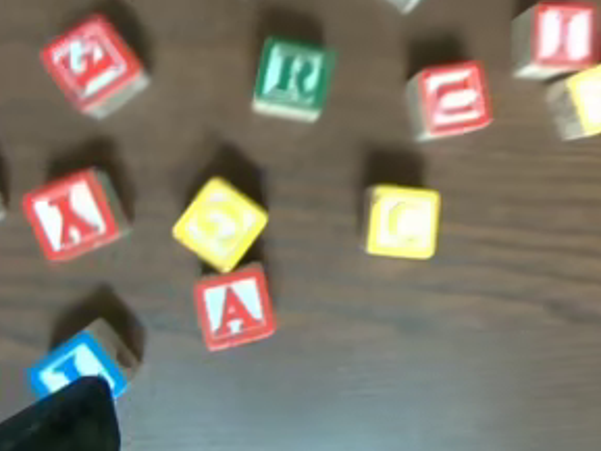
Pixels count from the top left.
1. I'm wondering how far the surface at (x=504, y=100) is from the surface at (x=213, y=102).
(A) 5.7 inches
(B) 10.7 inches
(A)
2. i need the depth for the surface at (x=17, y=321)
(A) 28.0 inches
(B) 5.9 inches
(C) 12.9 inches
(C)
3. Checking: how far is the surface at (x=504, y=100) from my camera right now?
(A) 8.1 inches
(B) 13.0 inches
(B)
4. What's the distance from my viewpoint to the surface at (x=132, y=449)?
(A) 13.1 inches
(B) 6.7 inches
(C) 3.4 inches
(A)
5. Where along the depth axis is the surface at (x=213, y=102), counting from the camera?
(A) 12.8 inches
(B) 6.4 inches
(A)
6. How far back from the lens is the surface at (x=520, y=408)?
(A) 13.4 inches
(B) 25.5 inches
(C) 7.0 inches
(A)
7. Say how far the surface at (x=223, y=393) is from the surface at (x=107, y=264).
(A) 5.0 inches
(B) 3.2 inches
(B)
